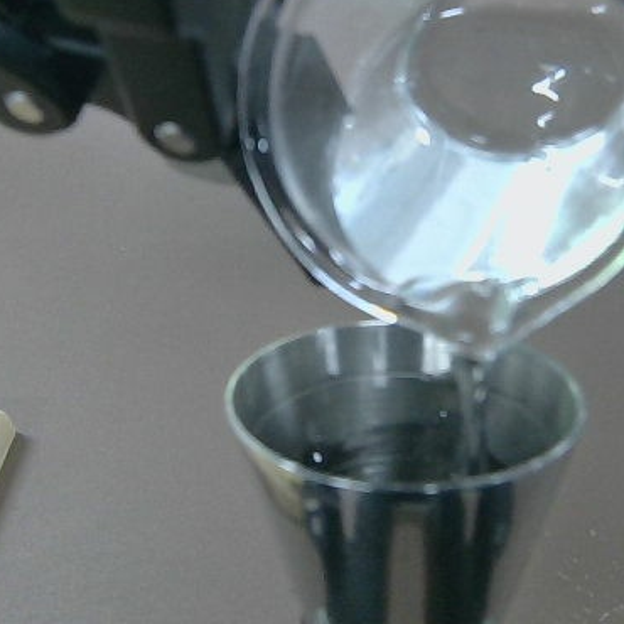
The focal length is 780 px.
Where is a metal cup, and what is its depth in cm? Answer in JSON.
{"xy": [346, 417], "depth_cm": 12.6}
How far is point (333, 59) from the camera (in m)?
0.110
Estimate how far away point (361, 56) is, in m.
0.112
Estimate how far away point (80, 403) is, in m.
0.372
